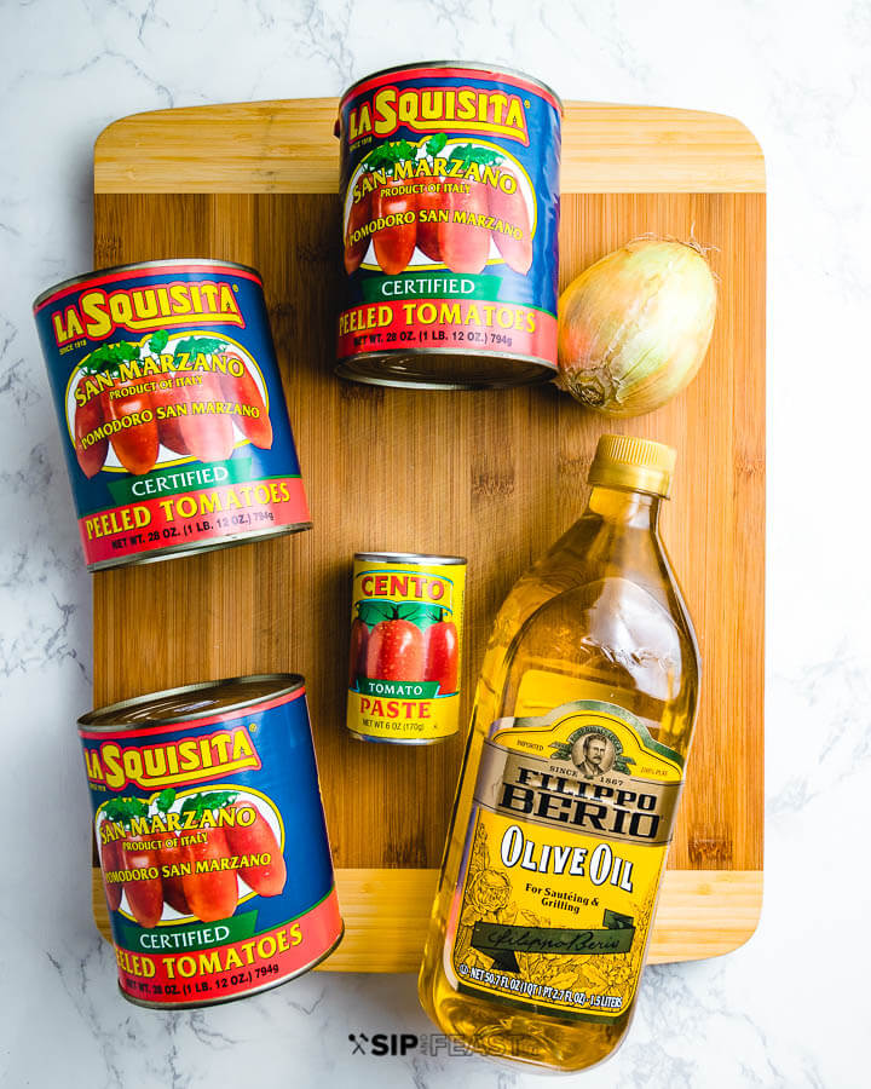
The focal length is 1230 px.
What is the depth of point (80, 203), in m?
0.637
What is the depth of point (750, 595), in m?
0.616
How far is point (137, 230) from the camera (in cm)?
61.9
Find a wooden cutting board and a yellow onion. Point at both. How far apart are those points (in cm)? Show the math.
Wooden cutting board: at (456, 487), depth ≈ 61.8 cm
Yellow onion: at (636, 327), depth ≈ 56.5 cm
Difference in the image plane ≈ 10.8 cm
Depth difference = 61.8 - 56.5 = 5.3 cm
Distance = √(difference in the image plane² + depth difference²) = √(10.8² + 5.3²) = 12.0 cm
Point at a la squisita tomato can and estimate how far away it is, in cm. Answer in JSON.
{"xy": [450, 228], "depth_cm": 52.1}
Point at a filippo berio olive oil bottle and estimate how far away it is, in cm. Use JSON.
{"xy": [570, 784], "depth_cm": 54.3}
